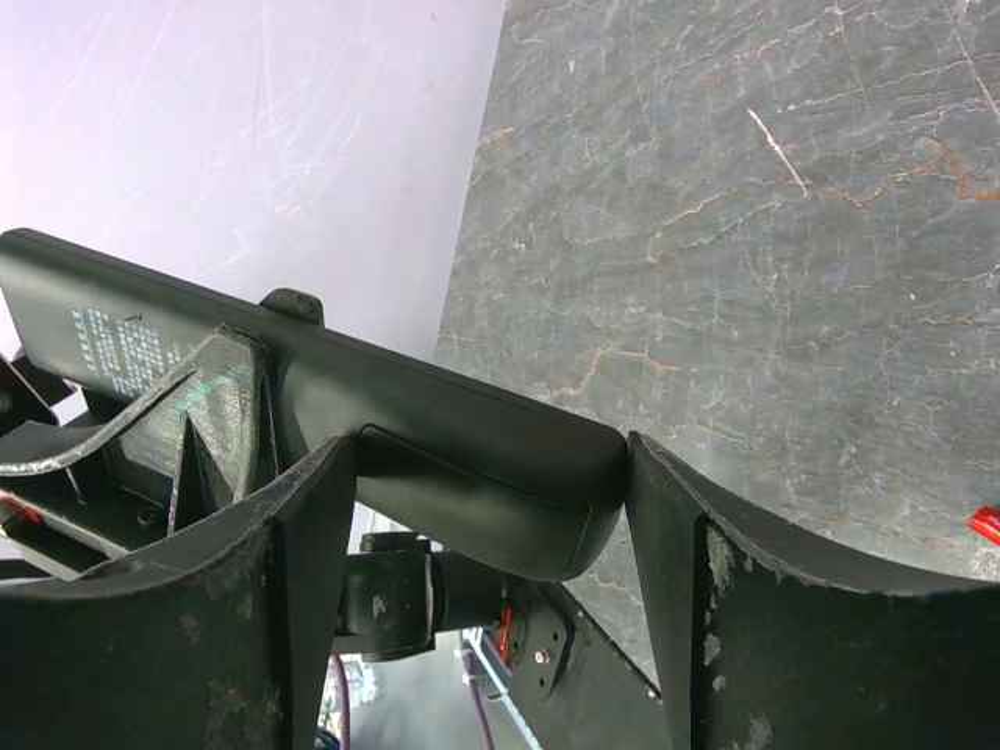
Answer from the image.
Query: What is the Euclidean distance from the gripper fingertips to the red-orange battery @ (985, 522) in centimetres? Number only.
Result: 19.7
